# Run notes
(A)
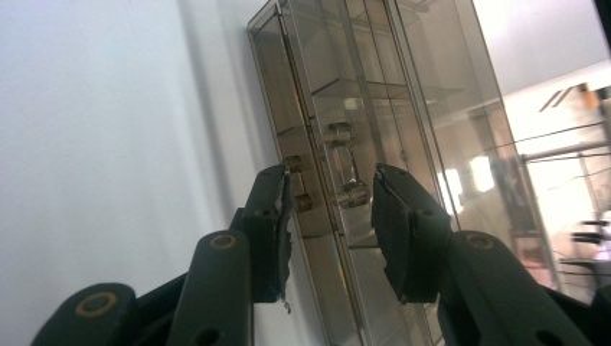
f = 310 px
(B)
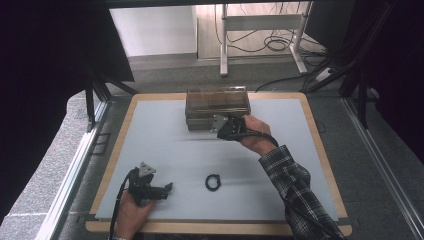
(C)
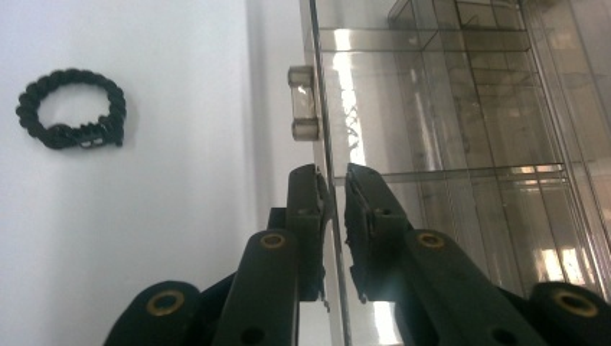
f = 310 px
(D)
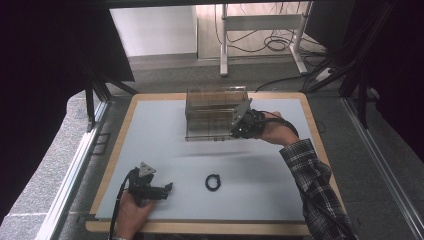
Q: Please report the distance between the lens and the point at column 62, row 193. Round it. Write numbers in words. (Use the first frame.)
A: Fourteen centimetres
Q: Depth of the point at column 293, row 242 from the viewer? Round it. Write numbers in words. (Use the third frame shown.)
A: Seven centimetres
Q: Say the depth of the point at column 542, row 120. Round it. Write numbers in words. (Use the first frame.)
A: Two hundred twenty-nine centimetres
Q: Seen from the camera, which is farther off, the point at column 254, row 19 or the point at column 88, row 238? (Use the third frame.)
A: The point at column 254, row 19
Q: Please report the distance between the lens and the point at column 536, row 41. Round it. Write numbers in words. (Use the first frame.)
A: One hundred eighty-three centimetres
